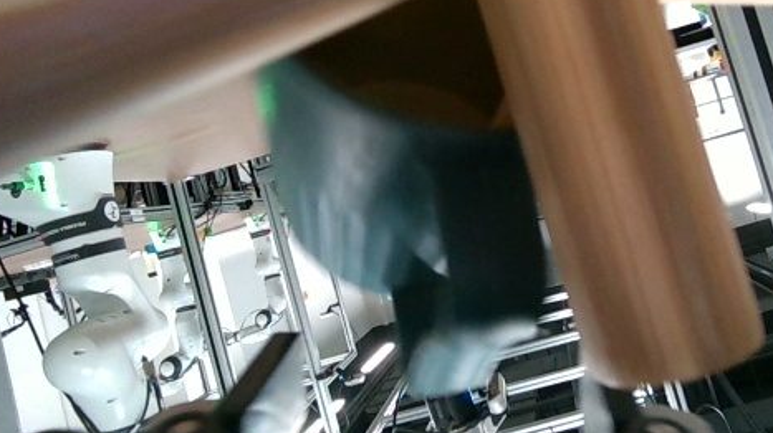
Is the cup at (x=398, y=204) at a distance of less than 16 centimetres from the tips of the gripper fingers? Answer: Yes.
